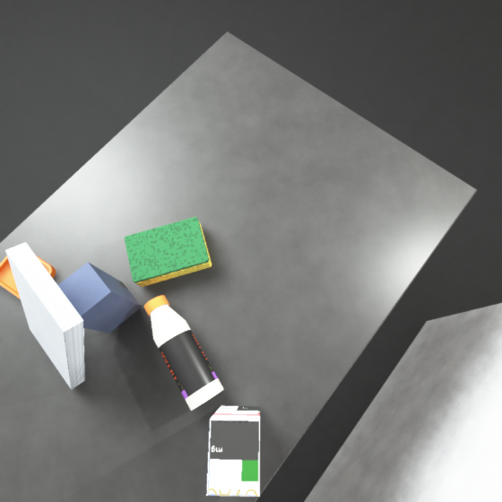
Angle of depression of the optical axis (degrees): 73
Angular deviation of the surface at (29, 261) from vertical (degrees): 61
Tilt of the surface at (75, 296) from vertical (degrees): 90
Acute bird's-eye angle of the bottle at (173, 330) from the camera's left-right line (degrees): 58
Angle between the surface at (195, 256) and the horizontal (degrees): 0
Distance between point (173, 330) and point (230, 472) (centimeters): 17.3
